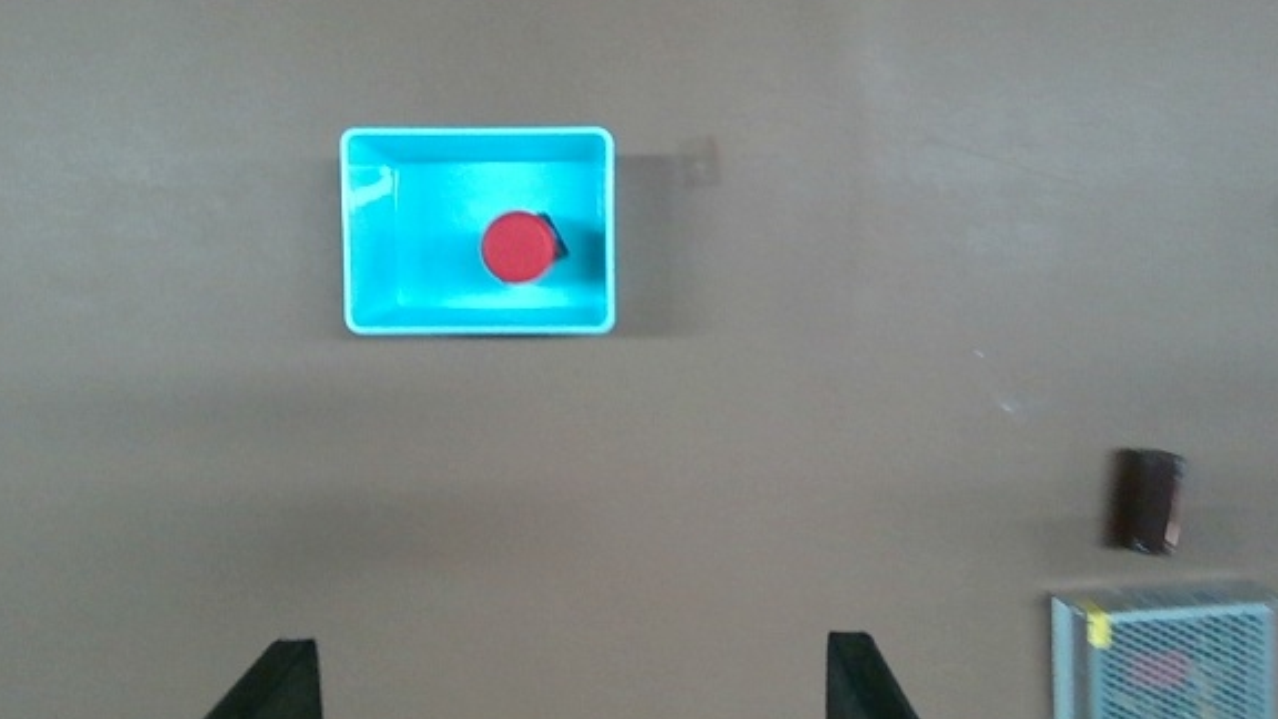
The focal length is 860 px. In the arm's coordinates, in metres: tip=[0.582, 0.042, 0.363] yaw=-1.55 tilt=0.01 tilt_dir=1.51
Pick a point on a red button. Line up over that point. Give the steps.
Red button: at (520, 242)
Going straight down, the gripper lands at: (623, 379)
Error right in the image ~ -0.050 m
Error up in the image ~ 0.083 m
Image right, in the arm's axes = (cos(yaw), sin(yaw)) = (cos(-1.55), sin(-1.55)) = (0.021, -1.000)
Image up, in the arm's axes = (-sin(yaw), cos(yaw)) = (1.000, 0.021)
Move = error right * image right + error up * image up = -0.050 * (0.021, -1.000) + 0.083 * (1.000, 0.021) = (0.082, 0.052) m
Target = tip + move = (0.582, 0.042) + (0.082, 0.052) = (0.664, 0.094) m
Distance to move = sqrt(0.082**2 + 0.052**2) = 0.097 m
Already lined up (within 0.02 m)? 0.097 >= 0.02, so no
